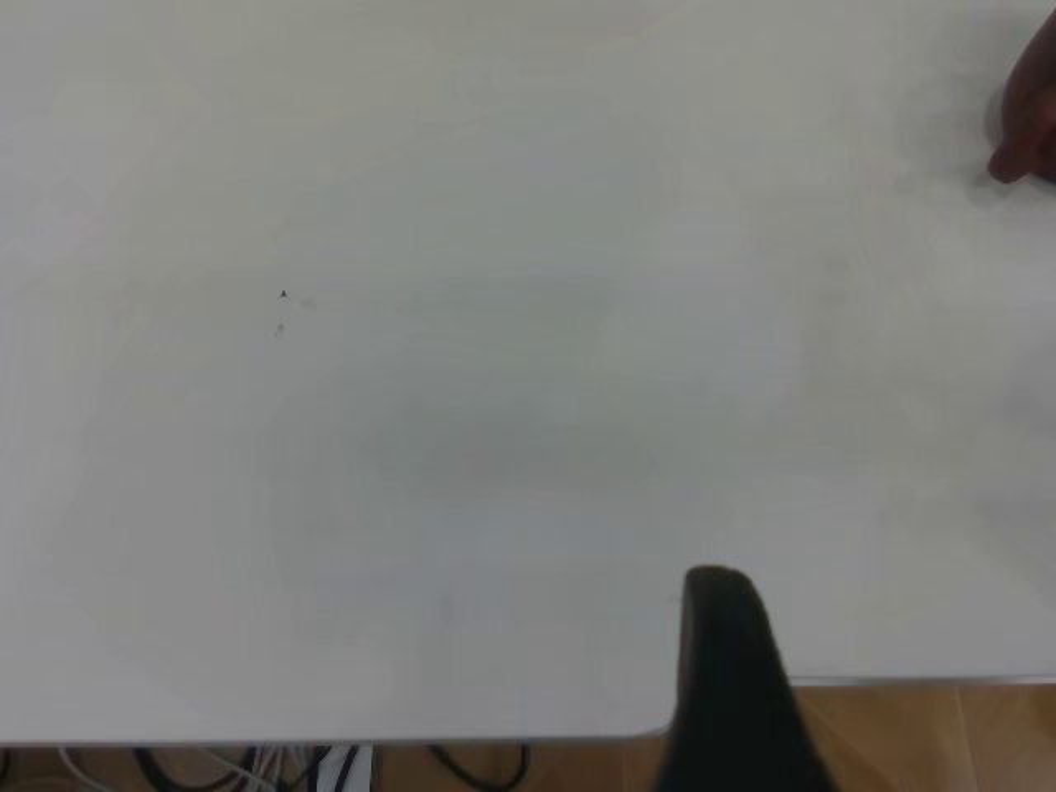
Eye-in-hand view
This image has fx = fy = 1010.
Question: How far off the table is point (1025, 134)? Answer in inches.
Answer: 1.6 inches

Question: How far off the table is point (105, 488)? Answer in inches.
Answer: 0.0 inches

